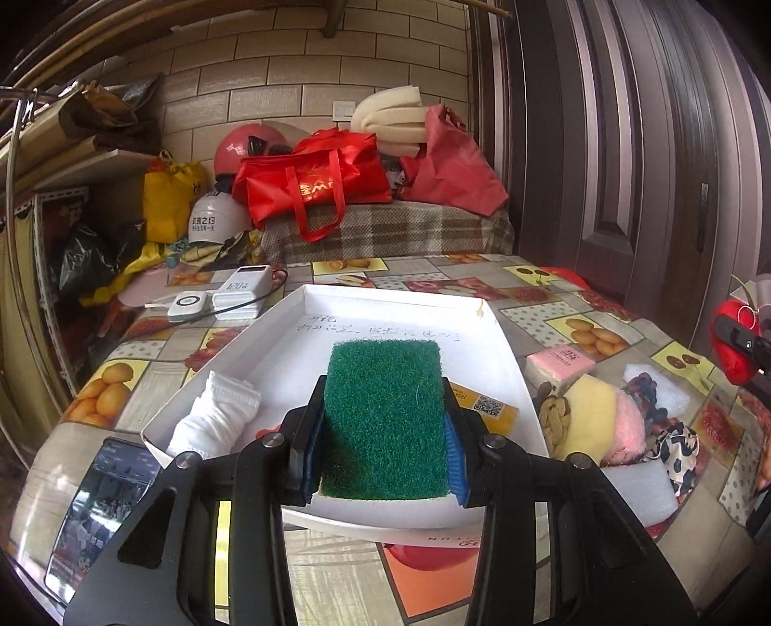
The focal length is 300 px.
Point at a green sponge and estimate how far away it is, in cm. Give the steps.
Location: (385, 420)
Opposite edges: (324, 420), (445, 420)
Size in pixels = 445 − 324 = 121 px
True size ≈ 3.9 cm
Depth = focal length × true size ÷ size in pixels = 300 × 3.9 ÷ 121 = 9.7 cm
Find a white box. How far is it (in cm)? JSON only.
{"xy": [501, 337], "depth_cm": 27.9}
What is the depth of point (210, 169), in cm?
85.6
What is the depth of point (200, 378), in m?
0.203
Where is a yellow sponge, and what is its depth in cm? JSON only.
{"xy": [590, 413], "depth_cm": 15.6}
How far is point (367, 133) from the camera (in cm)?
75.3
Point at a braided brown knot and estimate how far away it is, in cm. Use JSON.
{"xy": [554, 415], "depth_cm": 16.6}
